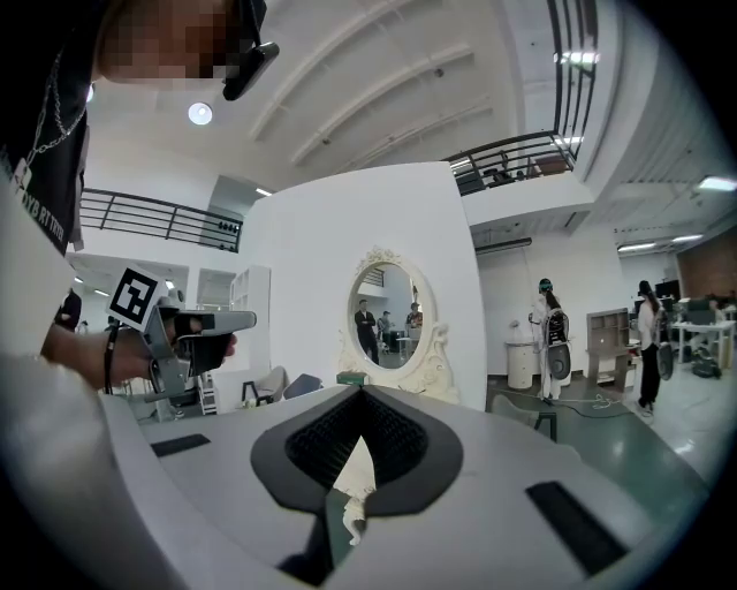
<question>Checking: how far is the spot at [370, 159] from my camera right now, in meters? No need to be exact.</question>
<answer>4.2 m.</answer>
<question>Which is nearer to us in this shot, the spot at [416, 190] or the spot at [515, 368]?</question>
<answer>The spot at [416, 190].</answer>
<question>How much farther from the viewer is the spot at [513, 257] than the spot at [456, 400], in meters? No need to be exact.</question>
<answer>1.9 m.</answer>
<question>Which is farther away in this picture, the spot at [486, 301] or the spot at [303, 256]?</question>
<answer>The spot at [486, 301].</answer>
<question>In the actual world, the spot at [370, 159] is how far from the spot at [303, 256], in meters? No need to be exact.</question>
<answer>4.6 m.</answer>
